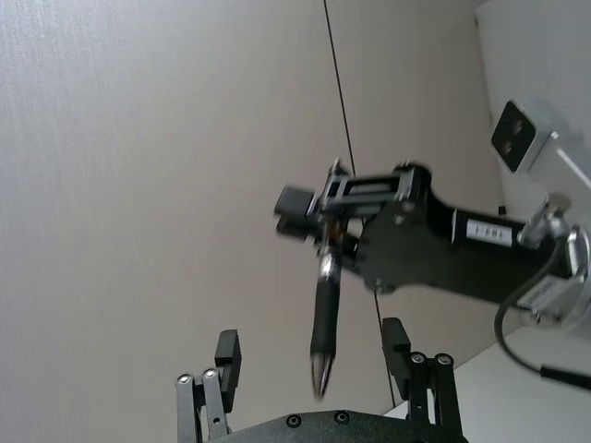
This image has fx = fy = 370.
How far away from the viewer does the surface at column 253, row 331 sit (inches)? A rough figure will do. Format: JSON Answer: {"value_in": 18}
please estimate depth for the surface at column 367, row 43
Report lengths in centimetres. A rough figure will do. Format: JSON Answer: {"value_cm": 59}
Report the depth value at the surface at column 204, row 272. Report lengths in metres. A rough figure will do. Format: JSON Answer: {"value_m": 0.42}
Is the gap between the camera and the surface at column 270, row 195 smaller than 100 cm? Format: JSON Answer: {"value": true}
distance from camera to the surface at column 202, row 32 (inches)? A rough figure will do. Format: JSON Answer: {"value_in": 17}
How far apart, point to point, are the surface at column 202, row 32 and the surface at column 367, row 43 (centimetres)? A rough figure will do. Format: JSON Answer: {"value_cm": 28}
